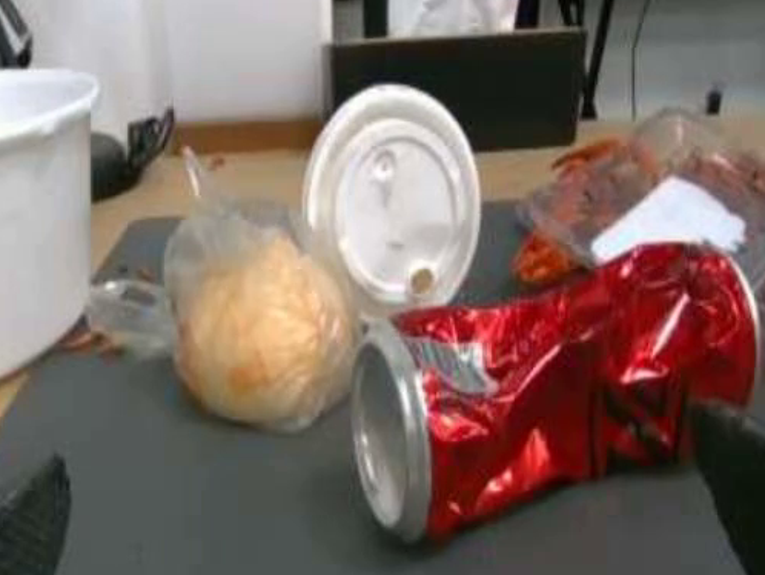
the crushed red can @ (483,405) depth value (inches): 9.4
max dimension of the crushed red can @ (483,405) (inches): 5.5
